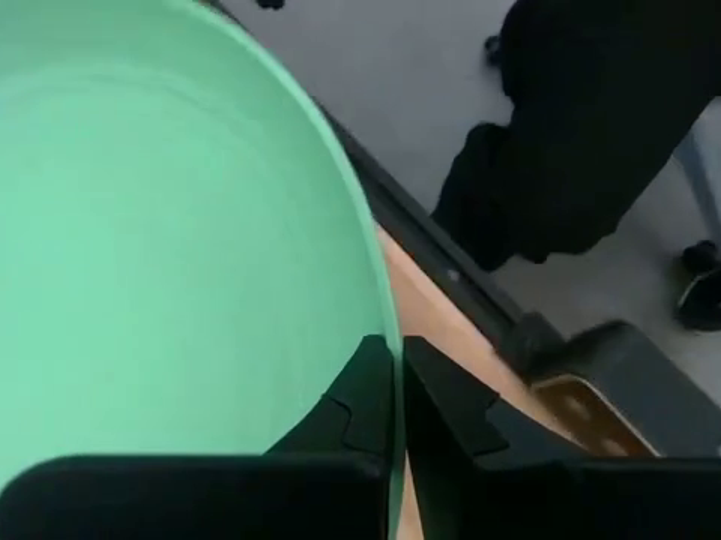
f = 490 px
Query: Tell me which of pixel x=41, y=323 and pixel x=340, y=191 sits nearer to the lens.
Result: I'd say pixel x=340, y=191.
Query: Is it pixel x=613, y=80 or pixel x=539, y=398 that's farther from the camera?
Result: Pixel x=613, y=80 is the more distant one.
Query: Would you say pixel x=162, y=56 sits under 0.1 m away from the camera? Reply YES or NO.
Result: NO
Query: Estimate the distance that separates pixel x=162, y=56 and pixel x=41, y=323. Use metres.
Result: Around 0.092 m.
Query: Range to pixel x=182, y=72 (metres)?
Result: The depth is 0.136 m.
Query: How far away from the viewer does pixel x=150, y=363 sit (metres)?
Result: I'd say 0.150 m.
